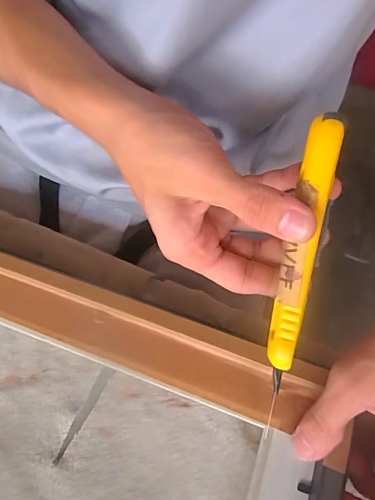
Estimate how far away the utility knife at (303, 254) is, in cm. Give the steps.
Edge pixels: (336, 116), (274, 390)
True size across the view: about 13.7 cm
Apparent size = sqrt((336 - 274)^2 + (390 - 116)^2) = 281 px
Focal length: about 390 px
Depth = focal length * true size / apparent size = 390 * 13.7 / 281 = 19.0 cm
